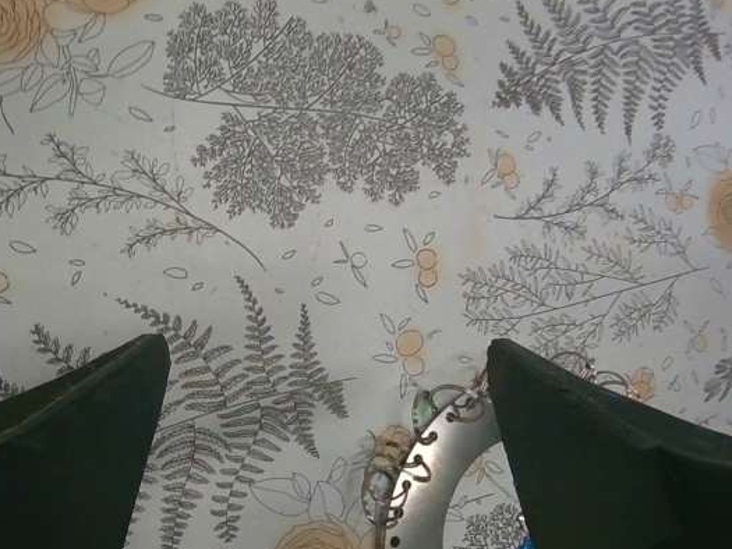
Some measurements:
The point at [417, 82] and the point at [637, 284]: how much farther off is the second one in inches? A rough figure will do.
2 inches.
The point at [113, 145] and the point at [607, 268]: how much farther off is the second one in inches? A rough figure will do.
3 inches.
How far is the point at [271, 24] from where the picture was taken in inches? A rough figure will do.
9 inches.
